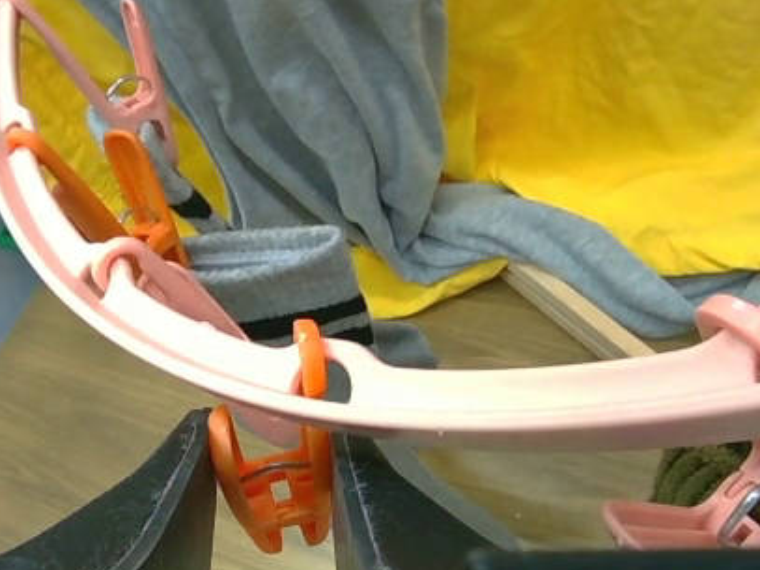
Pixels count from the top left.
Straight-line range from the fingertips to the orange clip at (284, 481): 1.5 cm.
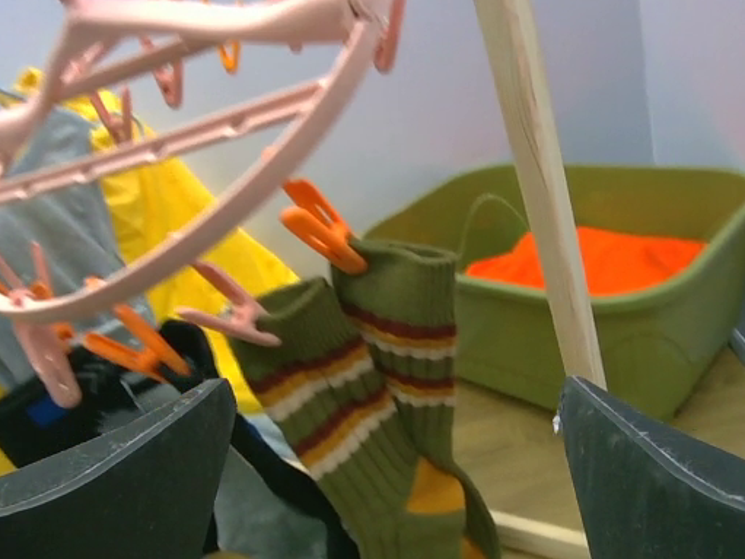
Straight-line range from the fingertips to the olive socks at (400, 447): 24.0 cm.
